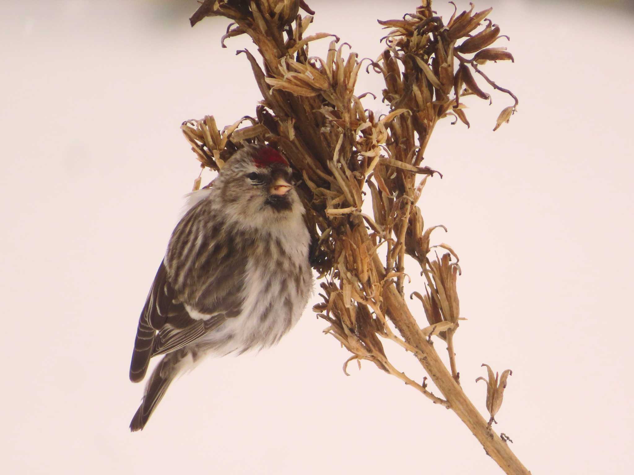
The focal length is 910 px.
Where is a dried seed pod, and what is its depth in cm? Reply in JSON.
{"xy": [494, 391], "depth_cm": 31.5}
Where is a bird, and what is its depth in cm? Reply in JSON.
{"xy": [226, 273], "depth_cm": 37.9}
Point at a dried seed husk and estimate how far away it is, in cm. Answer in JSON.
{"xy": [479, 40], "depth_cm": 30.7}
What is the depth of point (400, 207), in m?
0.312
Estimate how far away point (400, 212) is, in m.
0.310
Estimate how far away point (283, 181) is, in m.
0.342
